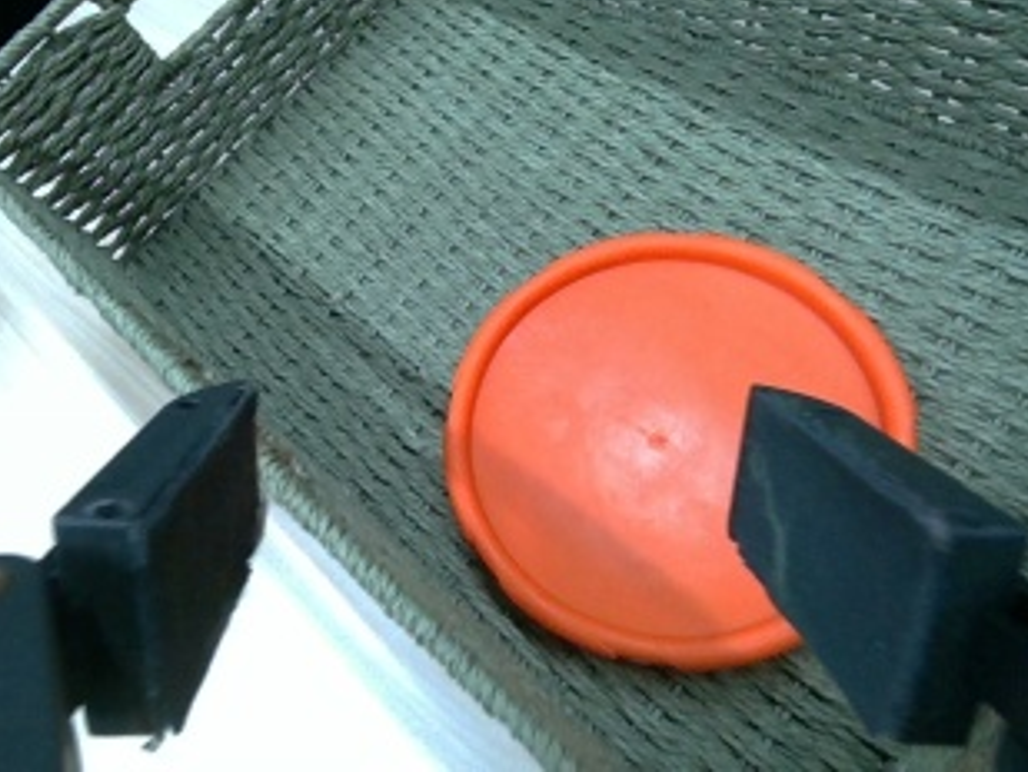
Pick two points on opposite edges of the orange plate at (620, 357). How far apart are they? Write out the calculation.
Actual size ~ 15.1 cm
Opposite edges: (554, 630), (773, 254)
Size in pixels = sqrt((773 - 554)**2 + (630 - 254)**2) = 435 px
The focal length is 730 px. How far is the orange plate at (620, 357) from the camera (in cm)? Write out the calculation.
Distance from the camera = focal length * actual size / size in pixels = 730 * 15.1 / 435 = 25.3 cm
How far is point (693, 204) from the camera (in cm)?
29.5
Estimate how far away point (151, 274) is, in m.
0.369
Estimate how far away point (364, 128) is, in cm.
36.7
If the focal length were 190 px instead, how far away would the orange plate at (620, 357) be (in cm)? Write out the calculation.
Distance from the camera = focal length * actual size / size in pixels = 190 * 15.1 / 435 = 6.6 cm
